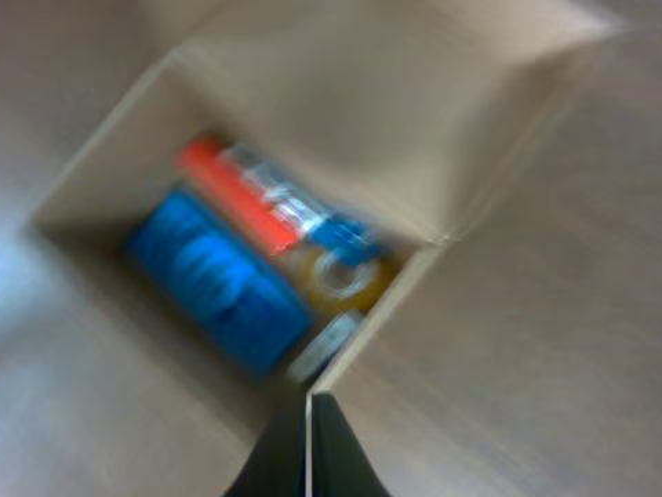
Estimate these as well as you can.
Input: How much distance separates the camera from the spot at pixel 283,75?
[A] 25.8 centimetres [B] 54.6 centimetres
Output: A
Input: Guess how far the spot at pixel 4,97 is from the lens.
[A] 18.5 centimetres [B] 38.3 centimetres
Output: B
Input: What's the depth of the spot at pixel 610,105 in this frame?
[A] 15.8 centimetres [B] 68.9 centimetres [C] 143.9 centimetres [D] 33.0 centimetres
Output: D
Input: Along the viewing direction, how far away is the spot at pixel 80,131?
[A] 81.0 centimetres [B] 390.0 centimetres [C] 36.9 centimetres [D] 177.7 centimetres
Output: C
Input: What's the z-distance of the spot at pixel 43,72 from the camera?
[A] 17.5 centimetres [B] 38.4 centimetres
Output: B
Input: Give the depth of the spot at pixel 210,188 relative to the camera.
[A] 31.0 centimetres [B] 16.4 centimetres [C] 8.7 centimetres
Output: A
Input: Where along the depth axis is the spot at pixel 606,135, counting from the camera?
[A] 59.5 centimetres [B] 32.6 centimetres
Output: B
